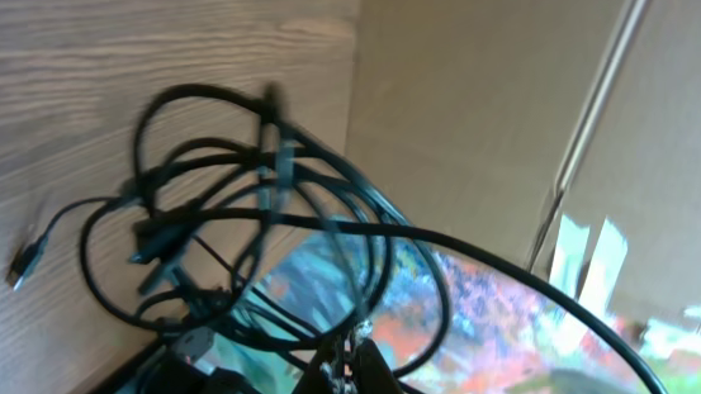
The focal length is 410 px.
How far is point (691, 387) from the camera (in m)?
0.797
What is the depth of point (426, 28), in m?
0.732
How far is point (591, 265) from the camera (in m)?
0.780
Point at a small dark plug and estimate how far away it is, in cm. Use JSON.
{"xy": [29, 252], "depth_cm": 35.2}
